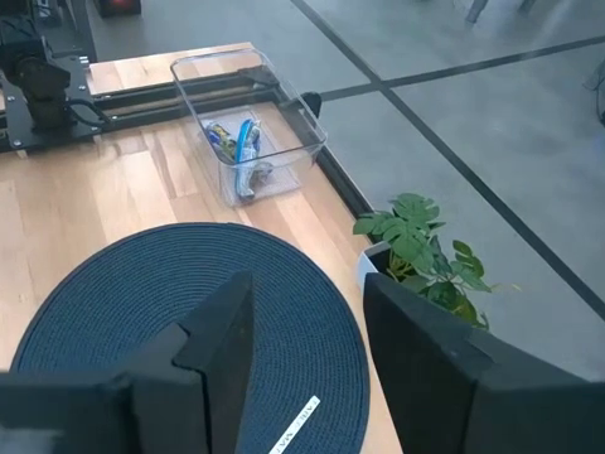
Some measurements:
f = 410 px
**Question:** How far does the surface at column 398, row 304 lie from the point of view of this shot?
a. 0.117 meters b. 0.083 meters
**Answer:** b.

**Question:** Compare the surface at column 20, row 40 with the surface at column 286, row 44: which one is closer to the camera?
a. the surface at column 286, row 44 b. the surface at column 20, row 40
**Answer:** b.

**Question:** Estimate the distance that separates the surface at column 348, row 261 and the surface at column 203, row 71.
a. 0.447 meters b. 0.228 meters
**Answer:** a.

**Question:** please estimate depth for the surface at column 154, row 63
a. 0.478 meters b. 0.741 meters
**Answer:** b.

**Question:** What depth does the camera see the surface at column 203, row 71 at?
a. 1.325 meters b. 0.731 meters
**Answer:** b.

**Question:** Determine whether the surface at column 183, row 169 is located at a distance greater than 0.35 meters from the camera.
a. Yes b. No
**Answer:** a.

